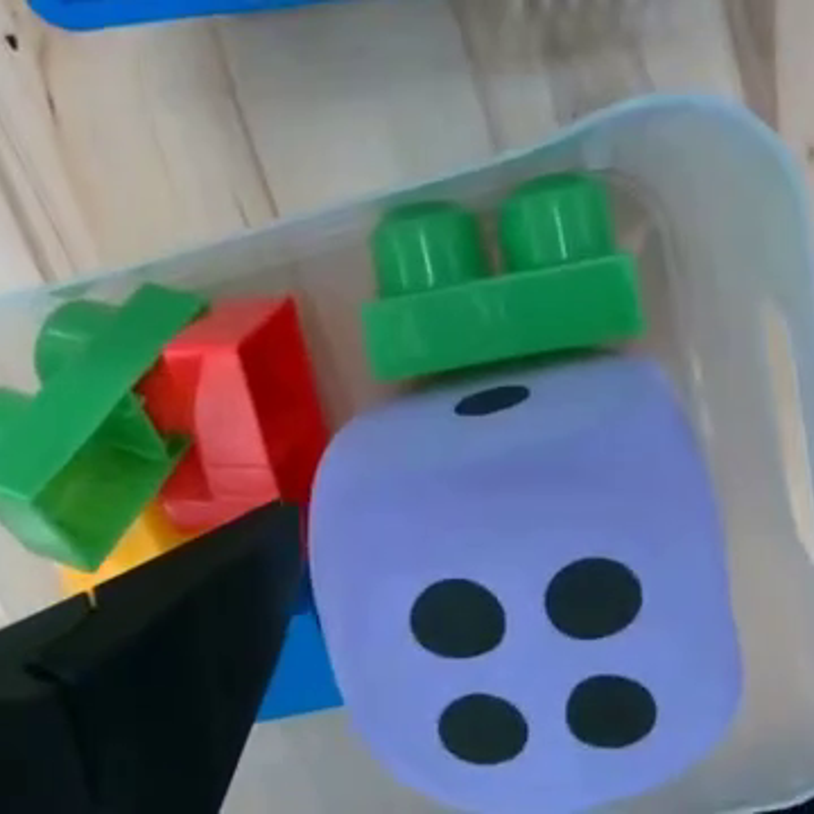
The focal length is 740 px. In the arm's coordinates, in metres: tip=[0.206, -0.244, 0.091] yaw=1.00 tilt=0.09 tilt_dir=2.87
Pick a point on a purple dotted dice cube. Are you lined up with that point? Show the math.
Purple dotted dice cube: at (532, 577)
Where the gripper would land: (564, 501)
Offset right in the picture ≈ -0.005 m
Offset up in the picture ≈ -0.014 m
Picture right, in the arm's axes = (cos(yaw), sin(yaw)) = (cos(1.00), sin(1.00)) = (0.540, 0.841)
Picture up, in the arm's axes = (-sin(yaw), cos(yaw)) = (-0.841, 0.540)
Move = offset right × picture right + offset up × picture up = -0.005 × (0.540, 0.841) + (-0.014) × (-0.841, 0.540) = (0.009, -0.012) m
Goal = tip + move = (0.206, -0.244) + (0.009, -0.012) = (0.215, -0.256) m
Length of the move = √(0.009² + (-0.012)²) = 0.015 m
Lined up (within 0.02 m)? 0.015 < 0.02, so yes
